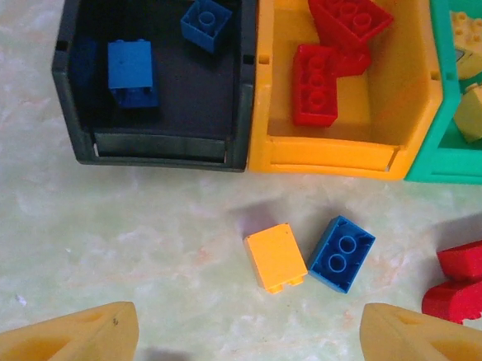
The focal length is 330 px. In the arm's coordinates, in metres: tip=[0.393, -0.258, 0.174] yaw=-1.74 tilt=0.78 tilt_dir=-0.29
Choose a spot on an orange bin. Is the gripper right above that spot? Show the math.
Orange bin: pixel (389, 105)
Spot straight below the gripper: (225, 289)
Gap right in the picture ≈ 0.123 m
Gap up in the picture ≈ 0.141 m
Picture right, in the arm's axes = (cos(yaw), sin(yaw)) = (cos(-1.74), sin(-1.74)) = (-0.168, -0.986)
Picture up, in the arm's axes = (-sin(yaw), cos(yaw)) = (0.986, -0.168)
Move = gap right × picture right + gap up × picture up = 0.123 × (-0.168, -0.986) + 0.141 × (0.986, -0.168) = (0.118, -0.145) m
Target = tip + move = (0.393, -0.258) + (0.118, -0.145) = (0.511, -0.403) m
Distance to move = √(0.118² + (-0.145)²) = 0.187 m
Lined up (within 0.02 m)? 0.187 ≥ 0.02, so no
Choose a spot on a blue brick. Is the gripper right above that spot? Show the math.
Blue brick: pixel (132, 65)
Spot straight below the gripper: (225, 289)
Gap right in the picture ≈ -0.076 m
Gap up in the picture ≈ 0.159 m
Picture right, in the arm's axes = (cos(yaw), sin(yaw)) = (cos(-1.74), sin(-1.74)) = (-0.168, -0.986)
Picture up, in the arm's axes = (-sin(yaw), cos(yaw)) = (0.986, -0.168)
Move = gap right × picture right + gap up × picture up = -0.076 × (-0.168, -0.986) + 0.159 × (0.986, -0.168) = (0.170, 0.048) m
Target = tip + move = (0.393, -0.258) + (0.170, 0.048) = (0.563, -0.210) m
Distance to move = √(0.170² + 0.048²) = 0.177 m
Lined up (within 0.02 m)? 0.177 ≥ 0.02, so no
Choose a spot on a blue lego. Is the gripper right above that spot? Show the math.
Blue lego: pixel (337, 257)
Spot straight below the gripper: (225, 289)
Gap right in the picture ≈ 0.081 m
Gap up in the picture ≈ 0.024 m
Picture right, in the arm's axes = (cos(yaw), sin(yaw)) = (cos(-1.74), sin(-1.74)) = (-0.168, -0.986)
Picture up, in the arm's axes = (-sin(yaw), cos(yaw)) = (0.986, -0.168)
Move = gap right × picture right + gap up × picture up = 0.081 × (-0.168, -0.986) + 0.024 × (0.986, -0.168) = (0.010, -0.084) m
Target = tip + move = (0.393, -0.258) + (0.010, -0.084) = (0.403, -0.342) m
Distance to move = √(0.010² + (-0.084)²) = 0.085 m
Lined up (within 0.02 m)? 0.085 ≥ 0.02, so no
